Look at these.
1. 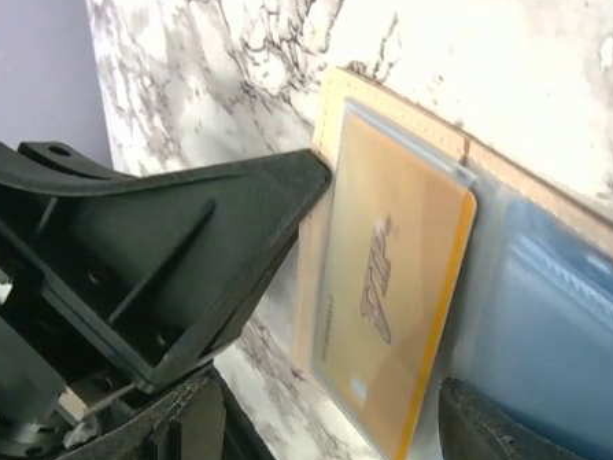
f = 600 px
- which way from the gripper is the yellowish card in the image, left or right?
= right
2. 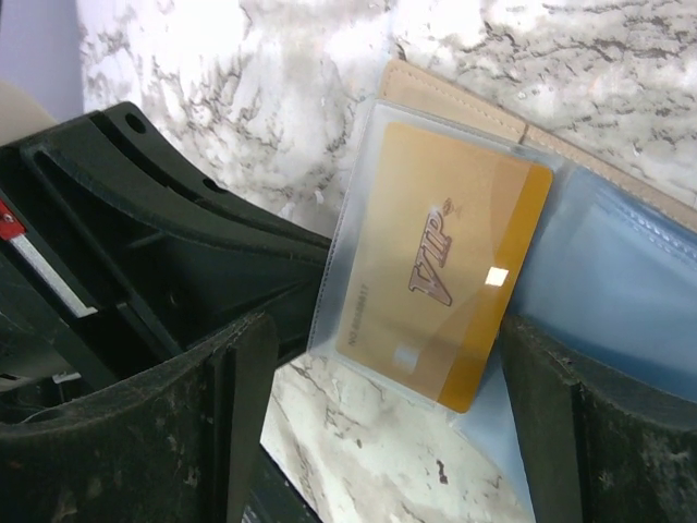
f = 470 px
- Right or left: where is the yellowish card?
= right
